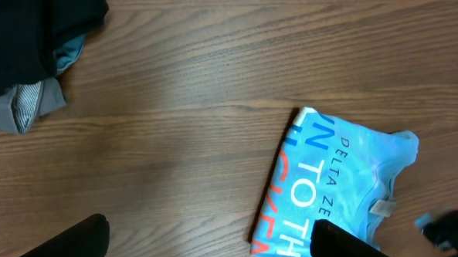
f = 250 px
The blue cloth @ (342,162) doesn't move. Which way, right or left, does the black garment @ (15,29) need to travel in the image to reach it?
Right.
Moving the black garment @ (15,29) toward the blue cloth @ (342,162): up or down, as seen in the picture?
Down.
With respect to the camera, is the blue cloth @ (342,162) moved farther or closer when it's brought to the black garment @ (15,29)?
Closer.
